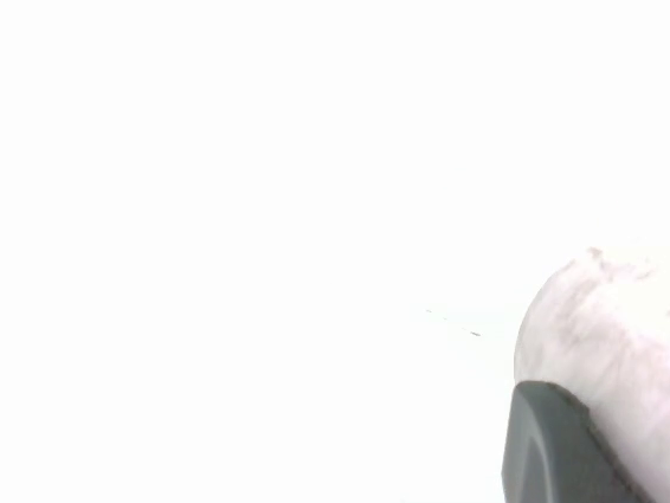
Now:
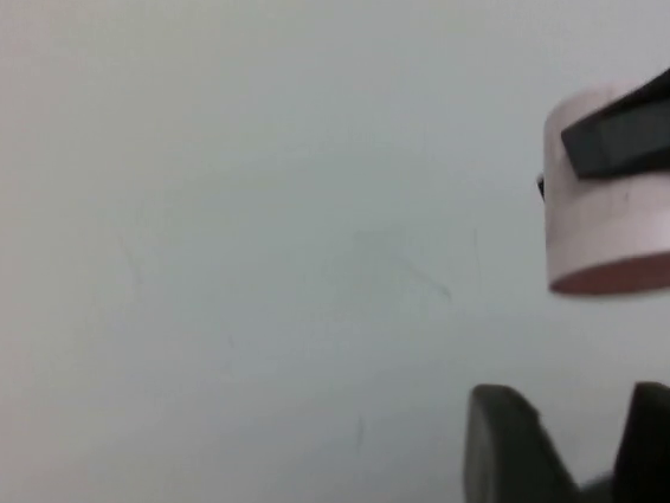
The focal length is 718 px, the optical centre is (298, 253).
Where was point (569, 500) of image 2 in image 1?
on the gripper
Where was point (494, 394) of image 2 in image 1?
on the gripper
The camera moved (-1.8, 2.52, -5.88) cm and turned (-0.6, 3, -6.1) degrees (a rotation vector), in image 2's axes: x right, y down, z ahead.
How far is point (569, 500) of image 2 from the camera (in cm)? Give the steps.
Match in image 1: it moves with the camera, so can't triangulate
Estimated depth ≈ 8.1 cm
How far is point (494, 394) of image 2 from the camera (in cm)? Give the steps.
Match in image 1: it moves with the camera, so can't triangulate
Estimated depth ≈ 10.8 cm
